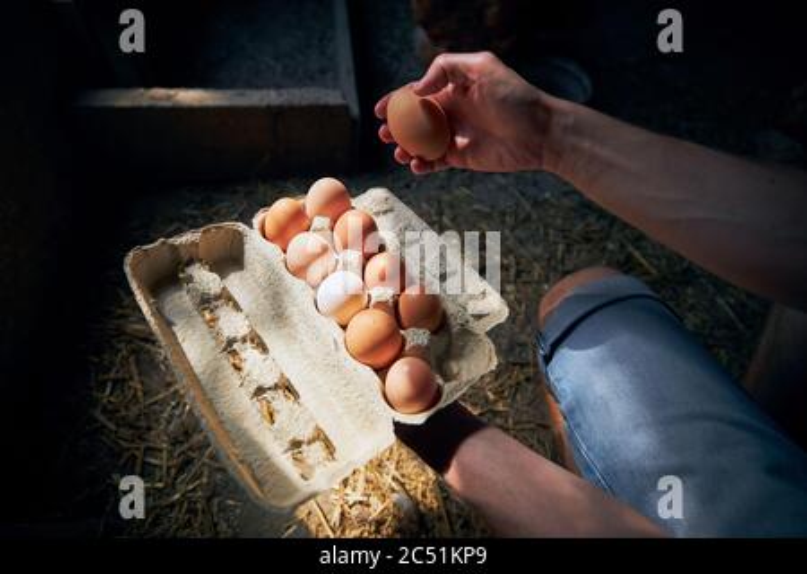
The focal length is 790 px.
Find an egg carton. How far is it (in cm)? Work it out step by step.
Location: (293, 354)
Endpoints: (146, 318), (465, 390)
Size in the image = sqrt((465 - 146)^2 + (390 - 318)^2) = 327 px
Physical size ≈ 25.0 cm
Distance from the camera = focal length * physical size / size in the image = 790 * 25.0 / 327 = 60.4 cm
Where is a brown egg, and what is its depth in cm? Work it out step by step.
Location: (418, 124)
Endpoints: (395, 92), (442, 156)
Size in the image = sqrt((442 - 395)^2 + (156 - 92)^2) = 79 px
Physical size ≈ 6.5 cm
Distance from the camera = focal length * physical size / size in the image = 790 * 6.5 / 79 = 65.0 cm
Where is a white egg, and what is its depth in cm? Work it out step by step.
Location: (341, 296)
Endpoints: (330, 316), (354, 273)
Size in the image = sqrt((354 - 330)^2 + (316 - 273)^2) = 49 px
Physical size ≈ 3.7 cm
Distance from the camera = focal length * physical size / size in the image = 790 * 3.7 / 49 = 59.7 cm
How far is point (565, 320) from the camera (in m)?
0.65
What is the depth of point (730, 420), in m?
0.56
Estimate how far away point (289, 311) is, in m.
0.62
